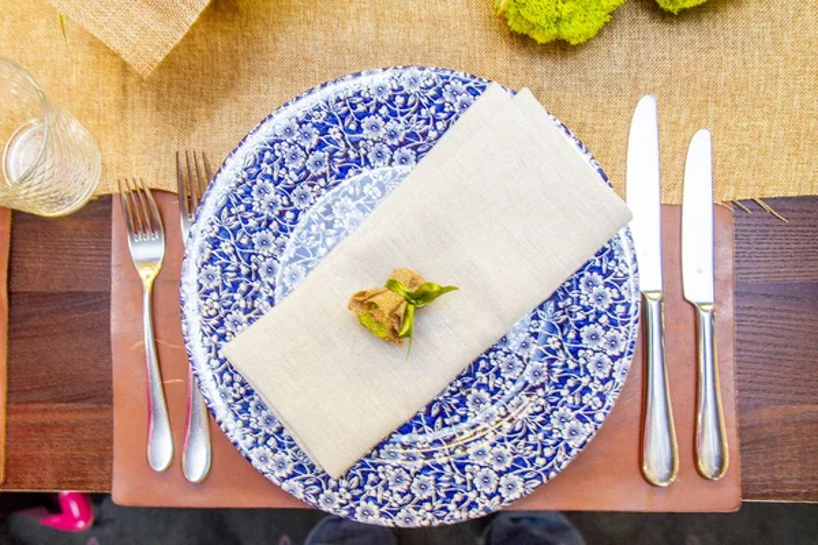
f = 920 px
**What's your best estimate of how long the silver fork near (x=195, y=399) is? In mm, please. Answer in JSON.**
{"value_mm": 215}

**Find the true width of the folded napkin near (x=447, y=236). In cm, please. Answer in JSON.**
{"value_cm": 10.1}

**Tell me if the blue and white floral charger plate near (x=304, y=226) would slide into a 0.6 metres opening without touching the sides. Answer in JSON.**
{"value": true}

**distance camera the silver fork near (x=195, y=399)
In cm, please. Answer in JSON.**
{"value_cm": 59.4}

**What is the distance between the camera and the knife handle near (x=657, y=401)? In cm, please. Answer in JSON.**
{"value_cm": 59.0}

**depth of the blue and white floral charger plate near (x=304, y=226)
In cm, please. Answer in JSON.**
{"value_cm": 56.9}

